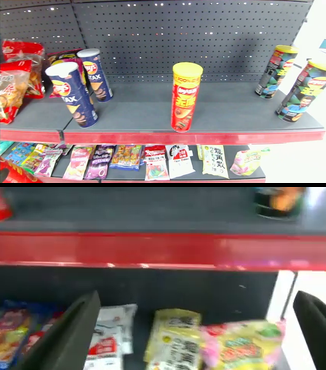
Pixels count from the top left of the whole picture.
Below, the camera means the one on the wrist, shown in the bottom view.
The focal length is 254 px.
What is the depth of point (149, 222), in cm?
30.5
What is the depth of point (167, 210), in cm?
33.5
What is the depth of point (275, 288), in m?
0.711
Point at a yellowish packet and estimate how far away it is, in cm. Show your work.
Position in the image: (177, 355)
Edges: (154, 355), (200, 366)
Size in the image = sqrt((200 - 154)**2 + (366 - 355)**2) = 47 px
Real size ~ 11.9 cm
Depth = focal length * real size / size in the image = 254 * 11.9 / 47 = 64.3 cm
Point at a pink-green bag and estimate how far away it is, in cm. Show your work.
Position in the image: (243, 358)
Edges: (203, 359), (277, 359)
Size in the image = 277 - 203 = 74 px
Real size ~ 15.5 cm
Depth = focal length * real size / size in the image = 254 * 15.5 / 74 = 53.2 cm
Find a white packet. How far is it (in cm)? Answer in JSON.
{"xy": [107, 343], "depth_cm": 65.5}
